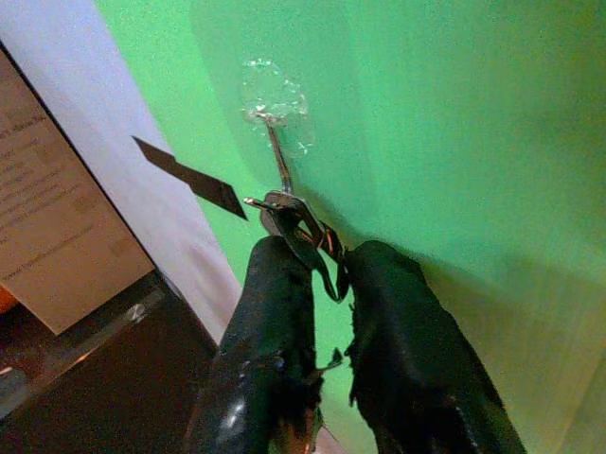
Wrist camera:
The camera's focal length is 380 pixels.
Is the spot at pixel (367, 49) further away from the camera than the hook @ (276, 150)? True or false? False.
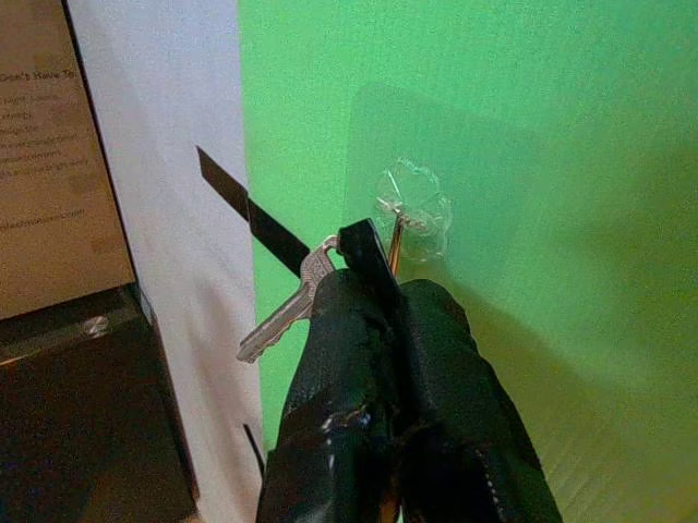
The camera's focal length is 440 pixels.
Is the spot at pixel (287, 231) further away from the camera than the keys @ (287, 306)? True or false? True.
